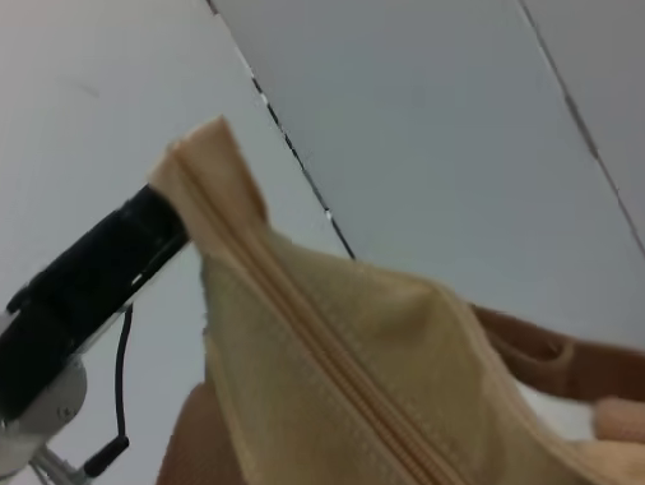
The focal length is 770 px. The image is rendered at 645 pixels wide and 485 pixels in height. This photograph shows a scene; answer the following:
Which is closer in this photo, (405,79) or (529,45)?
(529,45)

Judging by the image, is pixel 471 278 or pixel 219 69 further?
pixel 219 69

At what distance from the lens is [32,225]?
0.764 meters

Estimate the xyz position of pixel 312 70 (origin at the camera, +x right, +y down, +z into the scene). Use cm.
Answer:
(-0.9, -16.2, 73.0)

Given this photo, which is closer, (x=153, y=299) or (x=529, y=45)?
(x=529, y=45)

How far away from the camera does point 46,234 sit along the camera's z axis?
2.524 feet

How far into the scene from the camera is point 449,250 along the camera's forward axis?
69.9 centimetres

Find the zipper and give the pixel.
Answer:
(318,342)

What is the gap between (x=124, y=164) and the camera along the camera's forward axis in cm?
79.4

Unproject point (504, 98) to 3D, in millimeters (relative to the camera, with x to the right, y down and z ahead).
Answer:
(127, -100, 549)

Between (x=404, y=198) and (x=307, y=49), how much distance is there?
16.5cm

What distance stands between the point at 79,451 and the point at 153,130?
34.1 centimetres

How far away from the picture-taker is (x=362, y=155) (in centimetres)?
73.5

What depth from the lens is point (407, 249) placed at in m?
0.758

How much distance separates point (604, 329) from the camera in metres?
0.587

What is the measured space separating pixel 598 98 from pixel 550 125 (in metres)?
0.046

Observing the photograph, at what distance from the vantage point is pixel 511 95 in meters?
0.542

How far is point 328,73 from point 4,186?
1.100 feet
